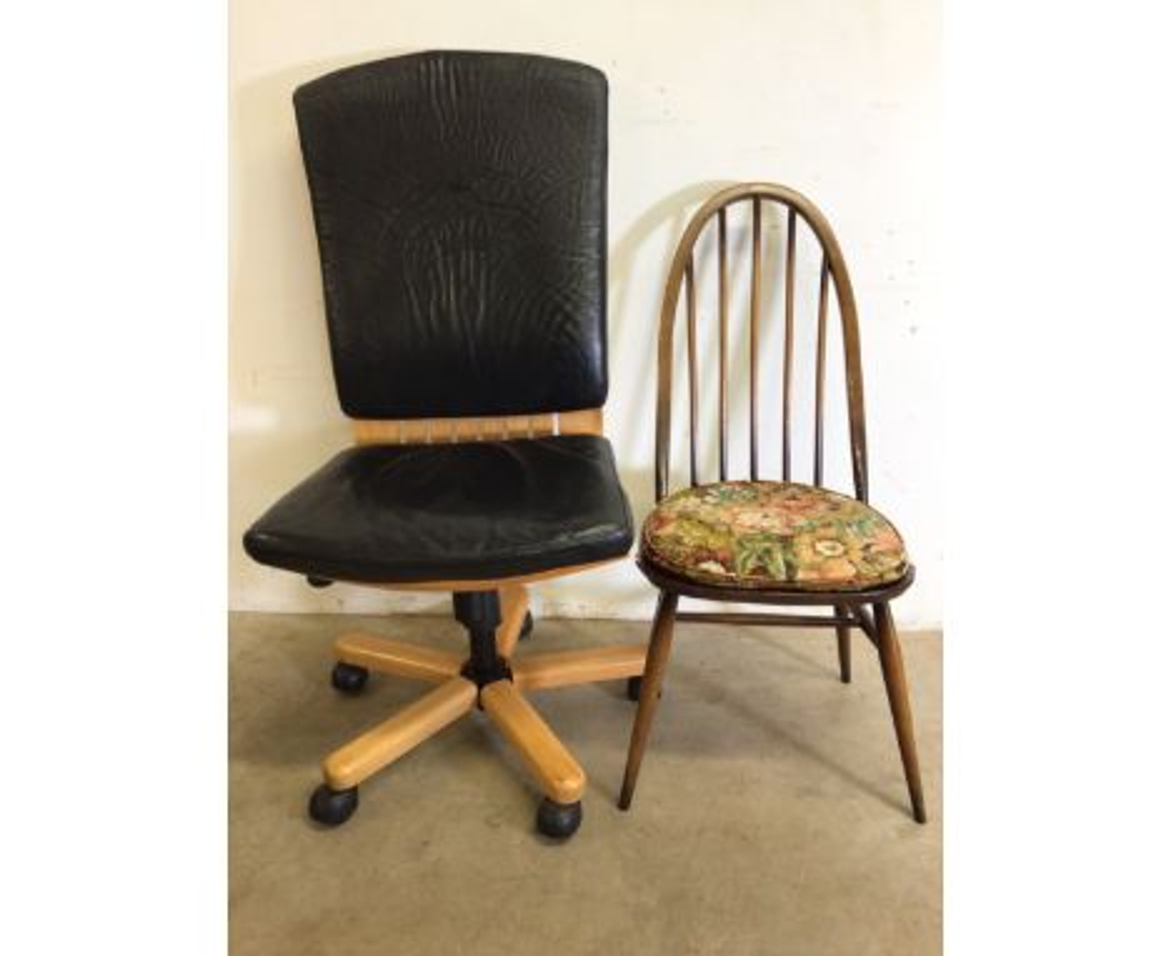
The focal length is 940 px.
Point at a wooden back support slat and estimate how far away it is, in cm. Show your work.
Location: (754, 336)
Endpoints: (756, 479), (759, 183)
Size in pixels = √((759 - 756)² + (479 - 183)²) = 296 px
True size ≈ 43.1 cm
Depth = focal length · true size / size in pixels = 940 · 43.1 / 296 = 136.9 cm
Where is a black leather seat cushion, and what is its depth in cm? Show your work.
Location: (451, 511)
Endpoints: (246, 536), (621, 496)
Size in pixels = √((621 - 246)² + (536 - 496)²) = 377 px
True size ≈ 46.0 cm
Depth = focal length · true size / size in pixels = 940 · 46.0 / 377 = 114.7 cm
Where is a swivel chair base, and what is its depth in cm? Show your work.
Location: (464, 696)
Endpoints: (324, 762), (641, 671)
Size in pixels = √((641 - 324)² + (762 - 671)²) = 330 px
True size ≈ 48.4 cm
Depth = focal length · true size / size in pixels = 940 · 48.4 / 330 = 137.9 cm
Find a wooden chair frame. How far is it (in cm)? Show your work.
Location: (669, 584)
Endpoints: (744, 183), (919, 819)
Size in pixels = √((919 - 744)² + (819 - 183)²) = 660 px
True size ≈ 86.6 cm
Depth = focal length · true size / size in pixels = 940 · 86.6 / 660 = 123.3 cm
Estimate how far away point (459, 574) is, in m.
1.091
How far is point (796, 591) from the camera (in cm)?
113.1
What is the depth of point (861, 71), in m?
1.432
